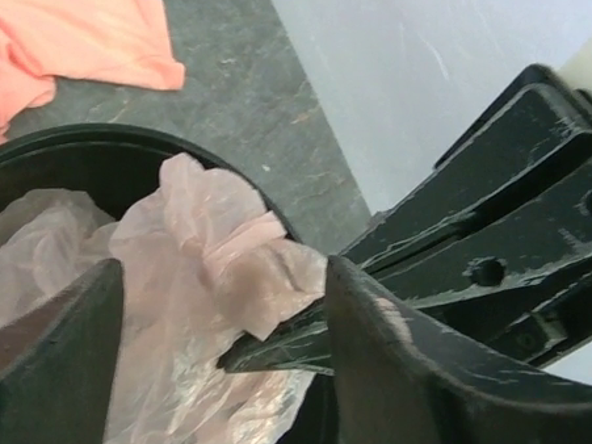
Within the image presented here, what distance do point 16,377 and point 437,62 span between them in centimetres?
71.8

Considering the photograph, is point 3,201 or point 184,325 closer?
point 184,325

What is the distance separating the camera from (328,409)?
31.9 cm

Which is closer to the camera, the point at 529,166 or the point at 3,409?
the point at 3,409

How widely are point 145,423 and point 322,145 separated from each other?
0.643 metres

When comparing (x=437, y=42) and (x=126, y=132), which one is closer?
(x=126, y=132)

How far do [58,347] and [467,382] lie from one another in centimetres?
6.1

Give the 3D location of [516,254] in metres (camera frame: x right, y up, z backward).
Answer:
(0.060, -0.009, -0.163)

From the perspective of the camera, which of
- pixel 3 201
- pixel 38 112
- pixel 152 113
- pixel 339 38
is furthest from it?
pixel 339 38

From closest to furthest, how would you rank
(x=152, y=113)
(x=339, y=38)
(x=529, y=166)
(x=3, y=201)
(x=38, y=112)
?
(x=529, y=166) < (x=3, y=201) < (x=38, y=112) < (x=152, y=113) < (x=339, y=38)

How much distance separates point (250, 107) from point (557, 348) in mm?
581

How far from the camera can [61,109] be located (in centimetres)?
54.5

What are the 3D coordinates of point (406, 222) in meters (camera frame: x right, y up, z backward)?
(0.033, 0.000, -0.178)

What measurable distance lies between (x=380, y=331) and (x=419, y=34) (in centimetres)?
69.3

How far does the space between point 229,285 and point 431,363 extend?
0.090 meters

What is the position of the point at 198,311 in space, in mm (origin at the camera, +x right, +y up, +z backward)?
(-30, -27, -170)

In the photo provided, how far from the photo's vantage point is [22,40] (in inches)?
20.26

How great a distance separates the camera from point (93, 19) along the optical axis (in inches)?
22.96

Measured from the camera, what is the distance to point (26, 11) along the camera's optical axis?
0.531 m

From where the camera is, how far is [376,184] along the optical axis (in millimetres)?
834

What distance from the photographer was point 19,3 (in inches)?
20.79

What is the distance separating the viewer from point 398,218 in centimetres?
17.9

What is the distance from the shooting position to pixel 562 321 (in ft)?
0.623
